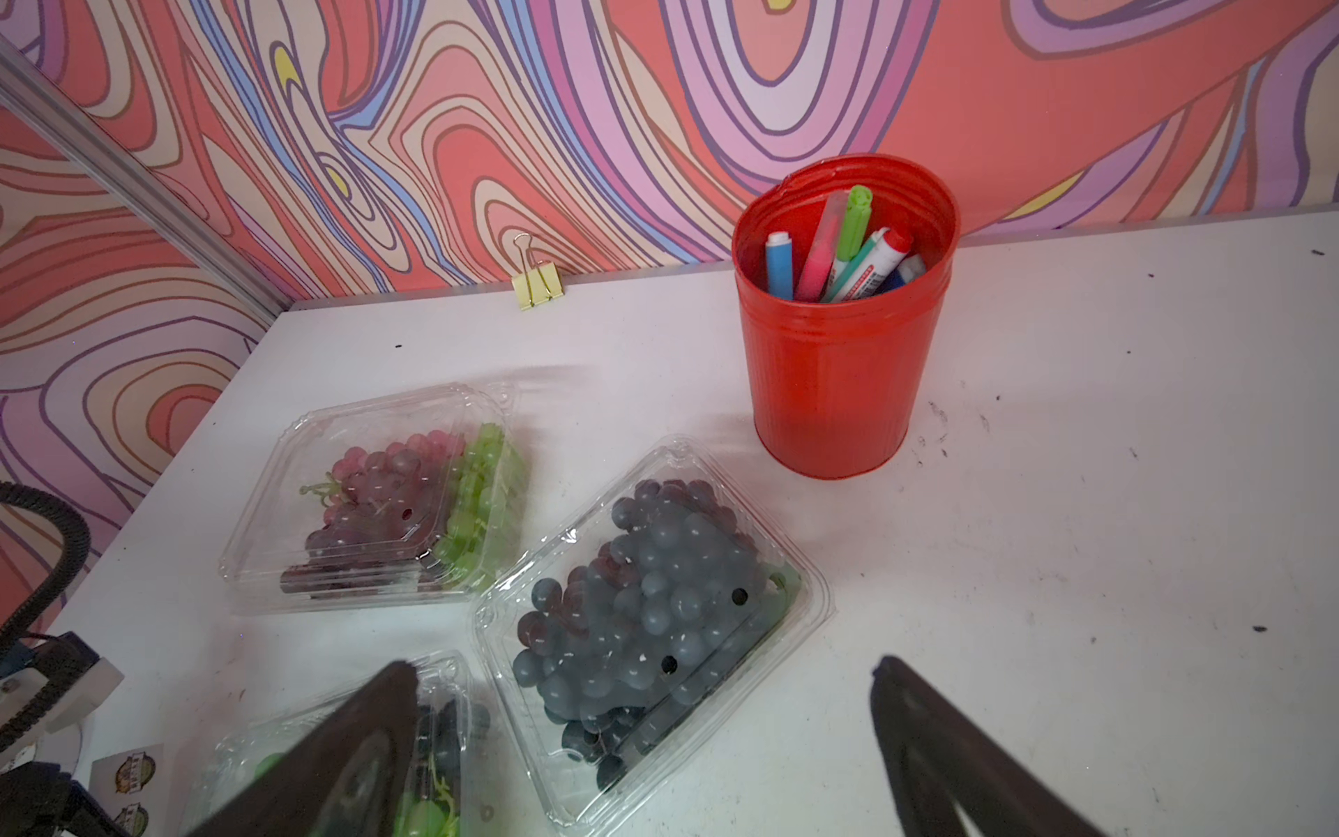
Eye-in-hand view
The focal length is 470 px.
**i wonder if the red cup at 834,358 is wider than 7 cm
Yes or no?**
yes

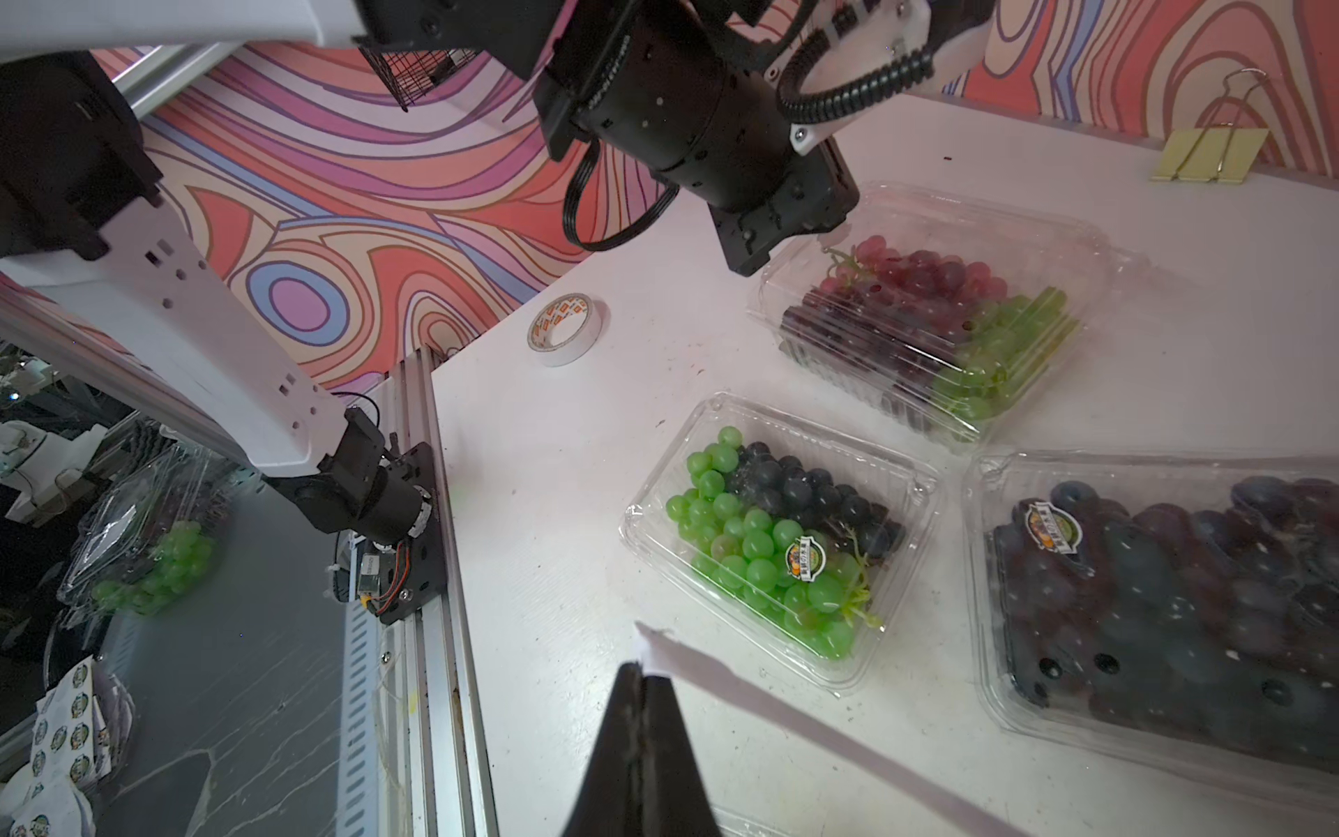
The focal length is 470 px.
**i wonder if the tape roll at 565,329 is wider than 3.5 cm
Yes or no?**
yes

